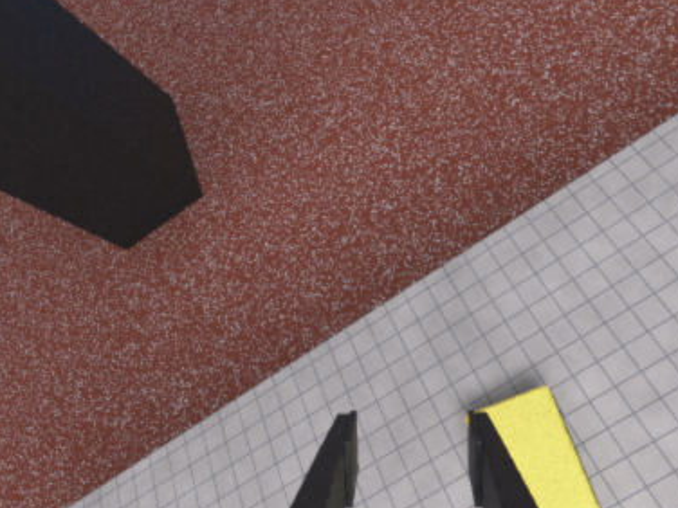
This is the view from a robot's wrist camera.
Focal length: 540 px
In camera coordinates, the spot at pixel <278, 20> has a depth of 2.01 m.
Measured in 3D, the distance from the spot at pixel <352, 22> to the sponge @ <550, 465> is 1.74 m.
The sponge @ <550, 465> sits 0.34 m from the camera.
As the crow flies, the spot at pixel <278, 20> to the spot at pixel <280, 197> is 0.77 m.
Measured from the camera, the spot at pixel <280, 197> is 1.67 m away.
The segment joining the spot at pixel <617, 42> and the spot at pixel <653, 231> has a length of 1.17 m.
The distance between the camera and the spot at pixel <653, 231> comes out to 0.38 m.
